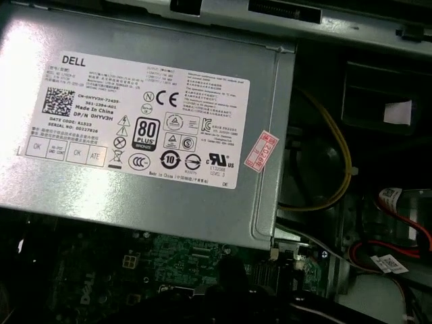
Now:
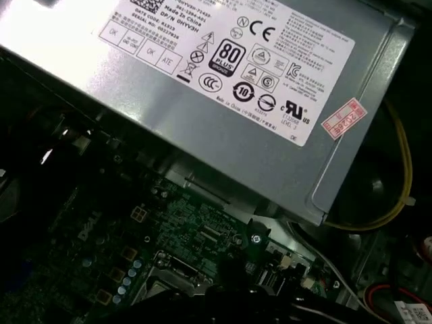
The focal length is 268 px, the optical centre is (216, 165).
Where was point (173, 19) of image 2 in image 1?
[86, 115]
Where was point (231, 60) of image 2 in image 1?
[150, 135]
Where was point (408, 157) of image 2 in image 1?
[340, 135]
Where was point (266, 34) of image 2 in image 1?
[173, 100]
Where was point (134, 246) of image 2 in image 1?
[137, 290]
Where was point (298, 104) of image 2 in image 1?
[220, 153]
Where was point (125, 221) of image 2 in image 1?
[120, 271]
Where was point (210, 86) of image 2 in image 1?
[140, 164]
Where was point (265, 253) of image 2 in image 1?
[255, 251]
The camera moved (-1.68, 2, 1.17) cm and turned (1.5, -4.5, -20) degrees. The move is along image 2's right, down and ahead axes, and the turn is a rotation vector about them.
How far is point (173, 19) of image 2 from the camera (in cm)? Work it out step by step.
Match in image 1: (86, 115)
Lens distortion: small
Without the rotation = (86, 115) rotated by (-1.5, 4.5, 20) degrees = (134, 87)
Parallax in y = 87 - 19 = 68 px
Pixels from centre = 87 - 165 = -78 px
Depth = (focal length · move down - pixels from centre · move ahead) / parallax = (268 · 2 - (-78) · 1.17) / 68 = (536 - (-91.26)) / 68 = 627.26 / 68 = 9.2 cm
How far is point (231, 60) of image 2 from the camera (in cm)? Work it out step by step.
Match in image 1: (150, 135)
Lens distortion: small
Without the rotation = (150, 135) rotated by (-1.5, 4.5, 20) degrees = (184, 126)
Parallax in y = 126 - 60 = 66 px
Pixels from centre = 126 - 165 = -39 px
Depth = (focal length · move down - pixels from centre · move ahead) / parallax = (268 · 2 - (-39) · 1.17) / 66 = (536 - (-45.63)) / 66 = 581.63 / 66 = 8.8 cm
